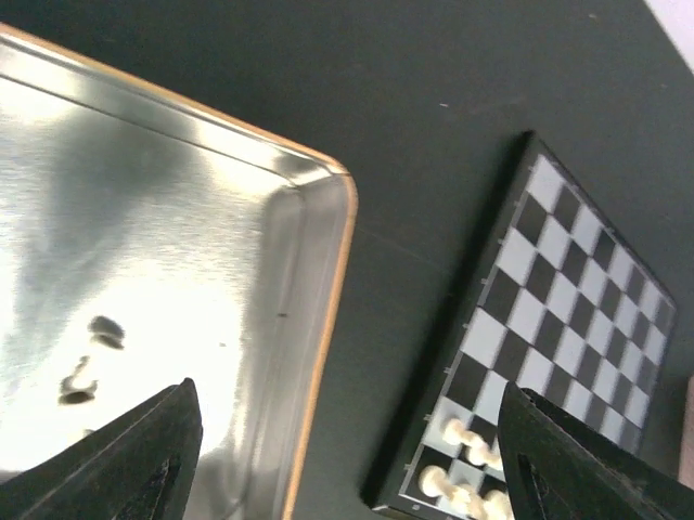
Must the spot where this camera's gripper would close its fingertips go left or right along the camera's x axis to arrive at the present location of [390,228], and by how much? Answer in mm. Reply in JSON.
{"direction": "right", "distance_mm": 26}

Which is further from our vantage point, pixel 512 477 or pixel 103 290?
pixel 103 290

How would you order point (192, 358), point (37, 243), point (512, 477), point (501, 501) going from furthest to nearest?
point (501, 501)
point (192, 358)
point (37, 243)
point (512, 477)

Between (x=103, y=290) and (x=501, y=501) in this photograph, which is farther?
(x=501, y=501)

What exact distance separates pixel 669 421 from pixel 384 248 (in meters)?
0.429

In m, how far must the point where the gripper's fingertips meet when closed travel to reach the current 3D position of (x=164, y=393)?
0.040

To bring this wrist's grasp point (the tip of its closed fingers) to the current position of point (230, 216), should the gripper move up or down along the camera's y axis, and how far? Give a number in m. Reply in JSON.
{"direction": "up", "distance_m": 0.056}

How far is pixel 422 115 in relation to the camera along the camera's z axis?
0.277 metres

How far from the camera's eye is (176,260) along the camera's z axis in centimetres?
20.0

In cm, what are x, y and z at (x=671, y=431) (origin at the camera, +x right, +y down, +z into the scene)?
(35.9, 18.8, 46.7)

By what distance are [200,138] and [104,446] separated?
169mm

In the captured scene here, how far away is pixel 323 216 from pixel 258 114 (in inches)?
2.65

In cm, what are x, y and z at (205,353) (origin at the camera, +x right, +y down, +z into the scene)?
(-7.0, 4.4, 20.7)

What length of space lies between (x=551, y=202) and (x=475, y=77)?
10.9 cm

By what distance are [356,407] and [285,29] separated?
0.714 ft

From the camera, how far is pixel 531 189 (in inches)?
12.26

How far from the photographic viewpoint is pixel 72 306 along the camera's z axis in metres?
0.179

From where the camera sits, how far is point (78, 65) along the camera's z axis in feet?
0.526

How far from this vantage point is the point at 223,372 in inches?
8.33

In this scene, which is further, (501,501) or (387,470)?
(501,501)

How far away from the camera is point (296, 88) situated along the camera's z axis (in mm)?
232

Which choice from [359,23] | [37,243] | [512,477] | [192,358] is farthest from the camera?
[359,23]

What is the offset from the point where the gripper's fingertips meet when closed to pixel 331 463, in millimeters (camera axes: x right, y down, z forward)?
(-11, 83, 150)

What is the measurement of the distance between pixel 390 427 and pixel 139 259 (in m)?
0.177

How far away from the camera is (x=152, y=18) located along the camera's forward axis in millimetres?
195

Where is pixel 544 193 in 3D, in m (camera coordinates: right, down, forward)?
(0.148, -0.053, 0.319)

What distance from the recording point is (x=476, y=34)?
30.2cm
